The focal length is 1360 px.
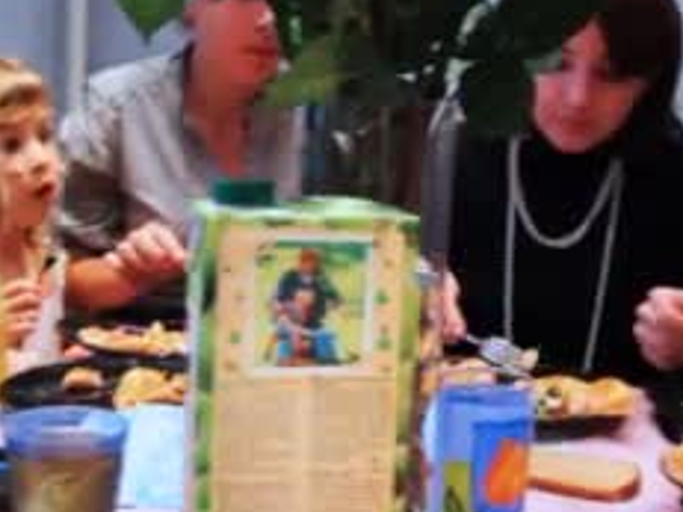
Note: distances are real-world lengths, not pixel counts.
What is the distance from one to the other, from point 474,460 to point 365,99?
263 mm

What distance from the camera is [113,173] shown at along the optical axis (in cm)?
231

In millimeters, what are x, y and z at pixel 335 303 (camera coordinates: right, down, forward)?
(-4, 30, 851)

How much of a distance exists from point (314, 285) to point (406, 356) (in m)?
0.08

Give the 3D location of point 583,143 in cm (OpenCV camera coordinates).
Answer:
(38, -17, 210)

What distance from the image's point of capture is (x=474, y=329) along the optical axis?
2.06 meters

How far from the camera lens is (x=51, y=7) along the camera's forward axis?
3.22 metres

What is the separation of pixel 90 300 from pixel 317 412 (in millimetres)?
1162

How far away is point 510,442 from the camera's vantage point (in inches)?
37.2

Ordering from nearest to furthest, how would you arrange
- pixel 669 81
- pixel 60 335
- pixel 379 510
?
1. pixel 379 510
2. pixel 60 335
3. pixel 669 81

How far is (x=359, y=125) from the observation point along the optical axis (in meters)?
0.97

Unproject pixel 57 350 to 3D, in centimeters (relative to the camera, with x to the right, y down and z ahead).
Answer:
(-35, 12, 167)

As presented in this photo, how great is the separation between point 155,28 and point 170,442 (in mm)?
393

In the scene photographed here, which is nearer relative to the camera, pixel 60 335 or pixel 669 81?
pixel 60 335

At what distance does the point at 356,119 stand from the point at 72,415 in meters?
0.29

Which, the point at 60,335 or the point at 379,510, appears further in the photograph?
the point at 60,335

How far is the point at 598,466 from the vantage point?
1.22 metres

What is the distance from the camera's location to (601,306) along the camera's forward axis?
2.06 meters

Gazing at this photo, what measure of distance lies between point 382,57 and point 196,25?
4.57 feet

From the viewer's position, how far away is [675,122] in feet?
7.07

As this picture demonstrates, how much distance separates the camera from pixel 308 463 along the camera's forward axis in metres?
0.87

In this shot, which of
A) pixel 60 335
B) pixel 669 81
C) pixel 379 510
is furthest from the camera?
pixel 669 81

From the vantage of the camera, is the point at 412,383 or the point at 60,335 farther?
the point at 60,335
